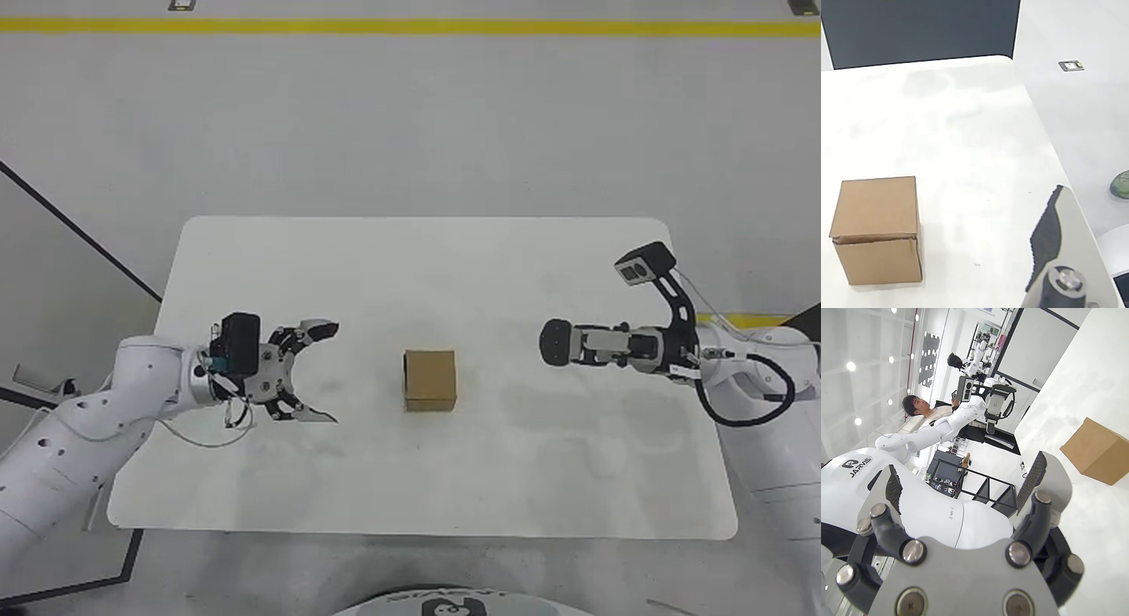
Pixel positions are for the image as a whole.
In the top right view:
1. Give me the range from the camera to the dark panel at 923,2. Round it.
It's 1.16 m away.
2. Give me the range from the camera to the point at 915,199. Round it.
It's 0.31 m away.
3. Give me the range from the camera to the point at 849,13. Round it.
It's 1.13 m away.
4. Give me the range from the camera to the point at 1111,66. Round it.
It's 2.23 m away.
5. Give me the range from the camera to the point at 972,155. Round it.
It's 0.49 m away.
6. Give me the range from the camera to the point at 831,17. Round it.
It's 1.13 m away.
